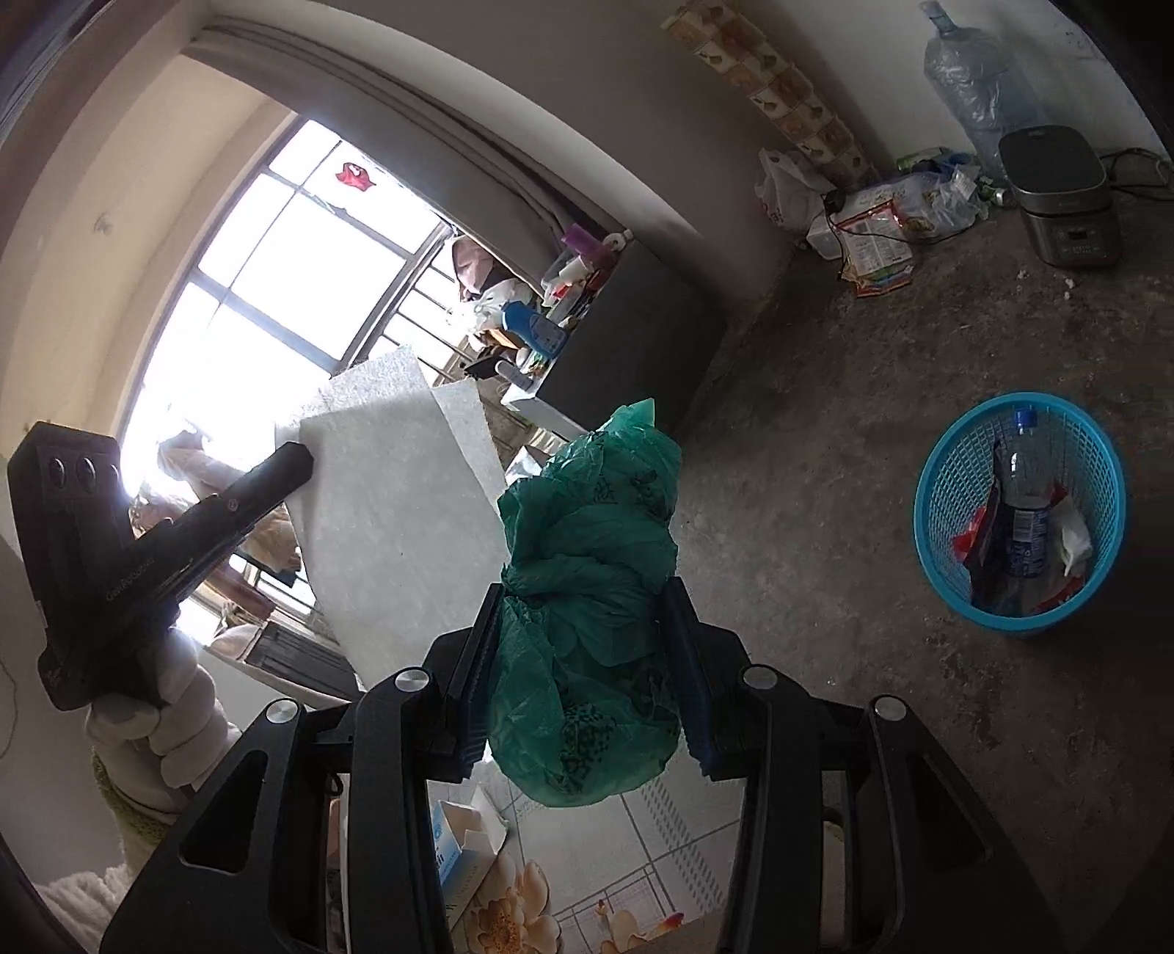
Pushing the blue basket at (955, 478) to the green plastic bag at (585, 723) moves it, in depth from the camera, closer
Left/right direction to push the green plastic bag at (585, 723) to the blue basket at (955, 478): right.
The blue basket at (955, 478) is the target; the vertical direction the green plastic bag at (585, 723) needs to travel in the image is up.
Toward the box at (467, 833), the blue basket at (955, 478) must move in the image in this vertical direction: down.
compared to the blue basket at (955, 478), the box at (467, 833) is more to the left in this shot.
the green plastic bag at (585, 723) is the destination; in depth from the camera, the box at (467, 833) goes closer
